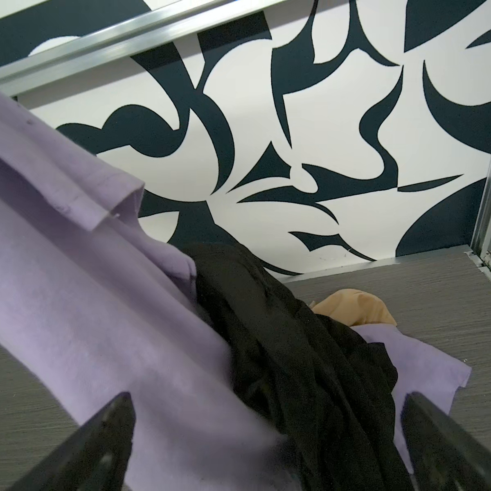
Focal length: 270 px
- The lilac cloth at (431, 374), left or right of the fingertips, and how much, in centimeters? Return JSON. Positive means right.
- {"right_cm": 20.0}
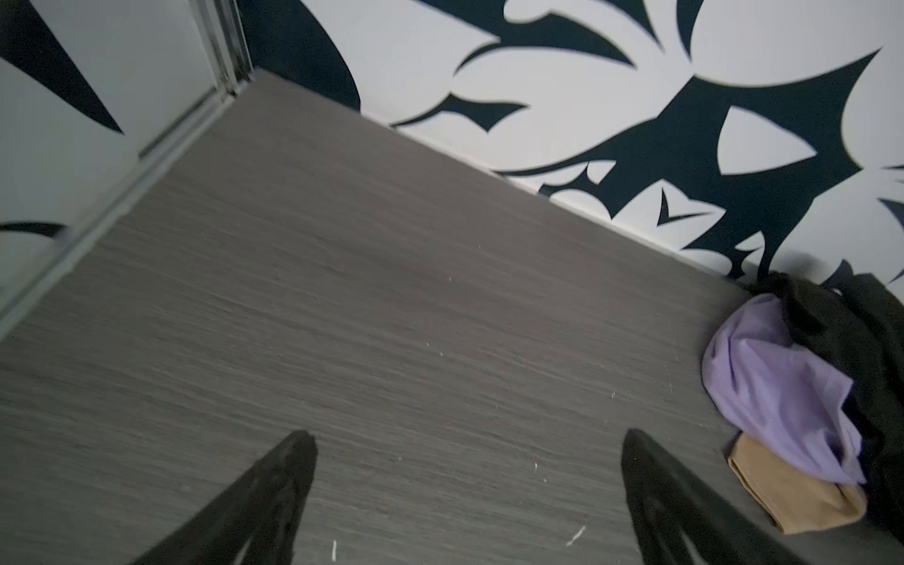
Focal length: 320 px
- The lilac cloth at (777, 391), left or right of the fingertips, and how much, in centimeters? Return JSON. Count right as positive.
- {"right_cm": 34.9}
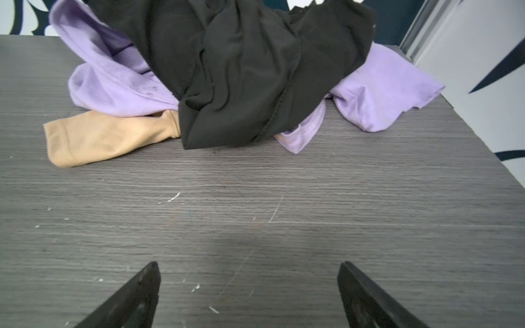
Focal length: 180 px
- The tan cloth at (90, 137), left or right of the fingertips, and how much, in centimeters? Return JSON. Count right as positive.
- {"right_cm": -16.5}
